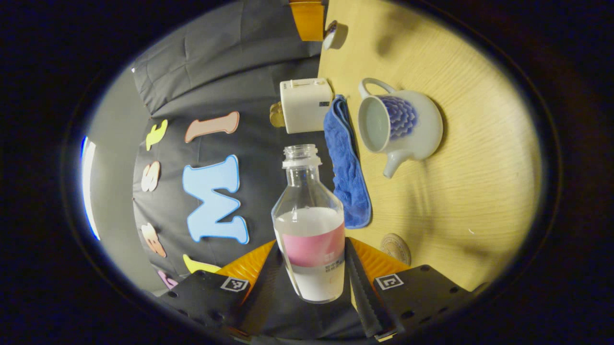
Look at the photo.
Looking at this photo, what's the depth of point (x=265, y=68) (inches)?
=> approximately 17.7 in
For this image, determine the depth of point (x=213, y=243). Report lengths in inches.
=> approximately 17.2 in
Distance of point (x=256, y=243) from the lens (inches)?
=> approximately 17.9 in
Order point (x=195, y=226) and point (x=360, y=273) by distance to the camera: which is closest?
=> point (x=360, y=273)
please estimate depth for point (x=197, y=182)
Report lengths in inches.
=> approximately 18.3 in
